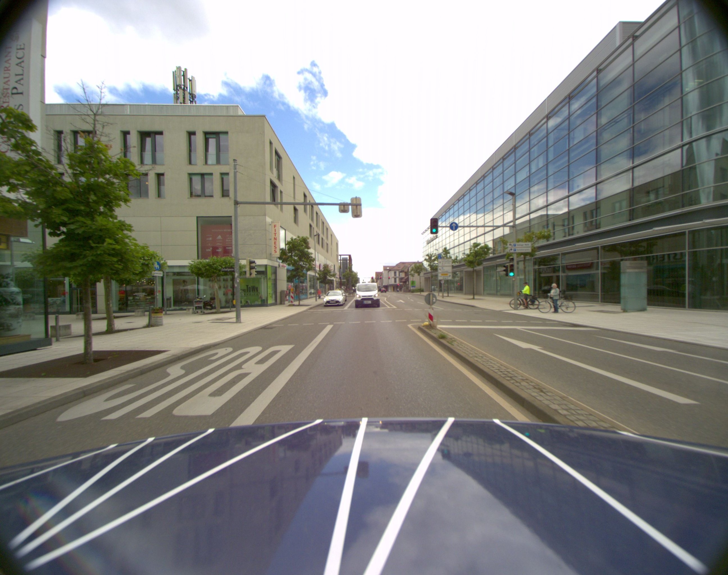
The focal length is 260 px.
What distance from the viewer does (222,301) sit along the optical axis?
22.7 m

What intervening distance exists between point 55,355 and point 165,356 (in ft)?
9.94

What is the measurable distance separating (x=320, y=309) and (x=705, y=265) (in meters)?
22.3

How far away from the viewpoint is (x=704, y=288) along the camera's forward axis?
12.8 metres

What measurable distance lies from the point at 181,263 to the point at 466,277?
38.6m

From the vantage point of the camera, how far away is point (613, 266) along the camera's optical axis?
4027cm

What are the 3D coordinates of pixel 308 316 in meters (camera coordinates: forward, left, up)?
(15.77, 3.50, -1.63)

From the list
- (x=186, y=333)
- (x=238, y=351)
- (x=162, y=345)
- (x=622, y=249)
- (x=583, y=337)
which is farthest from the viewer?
(x=622, y=249)

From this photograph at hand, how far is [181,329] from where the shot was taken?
10.7 metres

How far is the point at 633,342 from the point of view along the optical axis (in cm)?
785

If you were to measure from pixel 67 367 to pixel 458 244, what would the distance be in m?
45.7

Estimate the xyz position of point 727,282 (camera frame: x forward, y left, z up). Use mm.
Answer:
(12048, -17040, 382)

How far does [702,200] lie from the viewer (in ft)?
56.5

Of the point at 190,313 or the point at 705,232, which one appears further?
the point at 190,313

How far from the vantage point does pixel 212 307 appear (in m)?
21.1

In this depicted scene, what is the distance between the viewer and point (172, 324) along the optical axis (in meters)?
13.2

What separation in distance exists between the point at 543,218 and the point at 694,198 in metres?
9.05

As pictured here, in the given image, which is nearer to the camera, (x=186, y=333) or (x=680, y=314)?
(x=186, y=333)

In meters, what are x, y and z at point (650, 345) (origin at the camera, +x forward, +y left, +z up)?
(7.47, -8.33, -1.60)

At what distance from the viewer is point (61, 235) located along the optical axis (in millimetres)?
5505

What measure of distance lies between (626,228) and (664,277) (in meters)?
31.9

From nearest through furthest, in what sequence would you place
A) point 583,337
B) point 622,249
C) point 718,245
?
point 583,337 → point 718,245 → point 622,249

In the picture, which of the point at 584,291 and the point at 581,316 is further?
the point at 584,291
